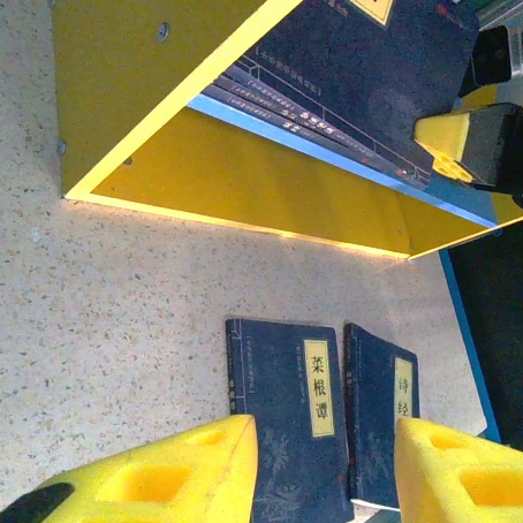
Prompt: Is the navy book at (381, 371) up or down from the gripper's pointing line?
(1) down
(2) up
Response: (1) down

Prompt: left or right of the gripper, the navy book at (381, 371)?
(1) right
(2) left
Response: (1) right

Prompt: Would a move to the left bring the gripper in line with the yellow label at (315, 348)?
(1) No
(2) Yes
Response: (2) Yes

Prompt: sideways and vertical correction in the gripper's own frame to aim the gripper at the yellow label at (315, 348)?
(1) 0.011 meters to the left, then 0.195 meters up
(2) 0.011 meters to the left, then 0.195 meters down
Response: (2) 0.011 meters to the left, then 0.195 meters down

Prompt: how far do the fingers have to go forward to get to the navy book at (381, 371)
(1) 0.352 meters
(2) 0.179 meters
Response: (1) 0.352 meters

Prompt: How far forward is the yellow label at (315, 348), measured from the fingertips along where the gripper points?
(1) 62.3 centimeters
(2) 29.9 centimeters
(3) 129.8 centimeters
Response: (2) 29.9 centimeters

